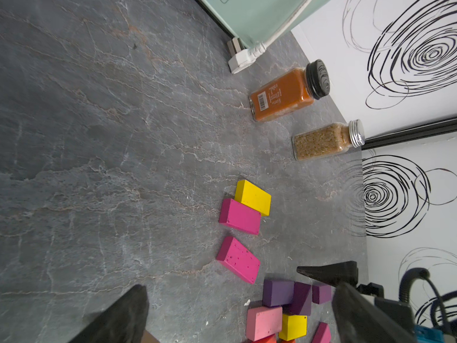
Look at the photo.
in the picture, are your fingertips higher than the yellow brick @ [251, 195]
No
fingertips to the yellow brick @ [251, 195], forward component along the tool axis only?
0.166 meters
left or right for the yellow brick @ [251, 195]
Right
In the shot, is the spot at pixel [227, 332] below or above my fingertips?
Below
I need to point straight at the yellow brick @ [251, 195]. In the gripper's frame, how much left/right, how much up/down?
0.017 meters right; 0.050 meters down
